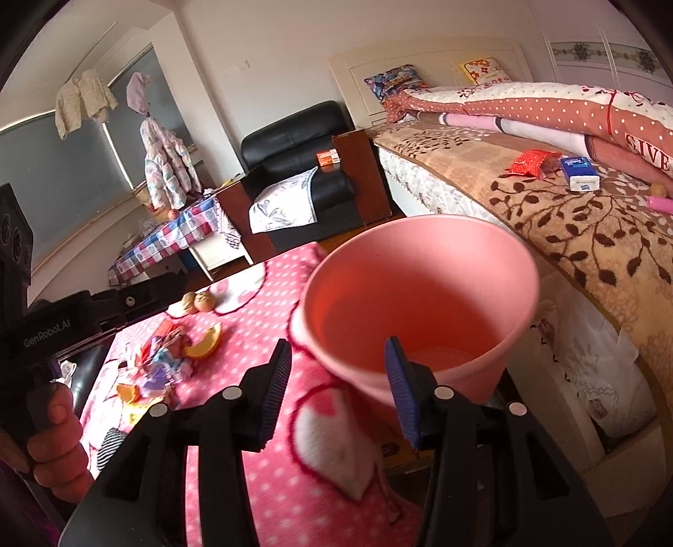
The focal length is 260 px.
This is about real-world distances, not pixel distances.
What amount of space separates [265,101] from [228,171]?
0.640 meters

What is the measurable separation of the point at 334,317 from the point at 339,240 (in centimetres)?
120.7

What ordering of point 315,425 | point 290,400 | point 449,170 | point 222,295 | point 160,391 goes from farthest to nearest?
1. point 449,170
2. point 222,295
3. point 160,391
4. point 290,400
5. point 315,425

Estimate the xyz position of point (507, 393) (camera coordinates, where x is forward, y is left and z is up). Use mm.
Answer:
(452, -384, -263)

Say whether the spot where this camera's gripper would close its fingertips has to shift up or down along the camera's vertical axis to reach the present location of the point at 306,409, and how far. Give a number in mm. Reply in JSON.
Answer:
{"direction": "down", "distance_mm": 66}

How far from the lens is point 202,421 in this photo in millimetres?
60

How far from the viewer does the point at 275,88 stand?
1564 mm

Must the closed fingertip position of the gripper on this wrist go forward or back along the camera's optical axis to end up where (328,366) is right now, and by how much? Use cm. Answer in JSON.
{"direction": "forward", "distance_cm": 5.1}

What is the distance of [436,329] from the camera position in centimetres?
35.8

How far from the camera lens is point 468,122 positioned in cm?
70.0

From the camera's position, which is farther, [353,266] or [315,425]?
[353,266]

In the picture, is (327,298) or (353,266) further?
(353,266)

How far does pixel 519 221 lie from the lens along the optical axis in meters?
0.299

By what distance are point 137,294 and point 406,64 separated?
6.802ft

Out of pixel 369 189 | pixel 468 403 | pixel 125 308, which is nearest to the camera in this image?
pixel 468 403

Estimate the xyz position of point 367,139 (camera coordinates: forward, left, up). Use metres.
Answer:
(1.201, -0.155, 0.713)

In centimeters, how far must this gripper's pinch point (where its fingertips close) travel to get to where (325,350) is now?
6.3

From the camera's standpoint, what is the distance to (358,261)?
31.4 cm

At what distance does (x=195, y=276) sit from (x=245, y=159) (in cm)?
103.3

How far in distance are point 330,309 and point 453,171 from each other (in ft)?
1.387

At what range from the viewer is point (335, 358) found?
0.178 meters

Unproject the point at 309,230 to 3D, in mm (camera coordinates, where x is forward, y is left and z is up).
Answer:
(1461, 159, 267)

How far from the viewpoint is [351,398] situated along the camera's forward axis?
223mm

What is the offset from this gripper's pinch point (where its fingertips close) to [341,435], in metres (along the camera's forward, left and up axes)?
(0.045, -0.002, -0.086)

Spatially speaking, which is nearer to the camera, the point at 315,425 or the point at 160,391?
the point at 315,425

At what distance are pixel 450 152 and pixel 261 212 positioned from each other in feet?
3.536

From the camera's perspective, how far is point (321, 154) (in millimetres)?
1551
